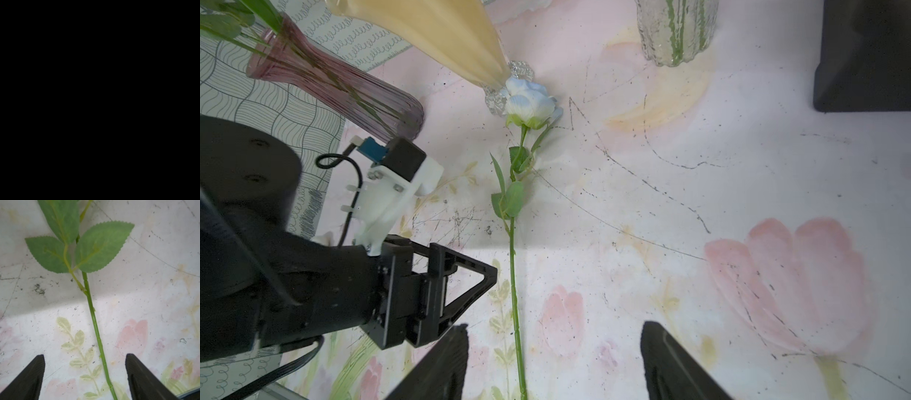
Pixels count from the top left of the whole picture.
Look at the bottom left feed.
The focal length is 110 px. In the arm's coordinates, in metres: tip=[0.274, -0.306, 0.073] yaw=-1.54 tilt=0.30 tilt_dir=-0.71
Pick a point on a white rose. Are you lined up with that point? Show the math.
White rose: pixel (94, 321)
Spot straight below the gripper: (75, 326)
Error right in the image ≈ 0.025 m
Error up in the image ≈ 0.005 m
Image right, in the arm's axes = (cos(yaw), sin(yaw)) = (cos(-1.54), sin(-1.54)) = (0.031, -1.000)
Image up, in the arm's axes = (-sin(yaw), cos(yaw)) = (1.000, 0.031)
Move = error right · image right + error up · image up = 0.025 · (0.031, -1.000) + 0.005 · (1.000, 0.031) = (0.006, -0.025) m
Goal = tip + move = (0.274, -0.306) + (0.006, -0.025) = (0.280, -0.331) m
Length of the move = √(0.006² + (-0.025)²) = 0.026 m
Lined up (within 0.02 m)? 0.026 ≥ 0.02, so no
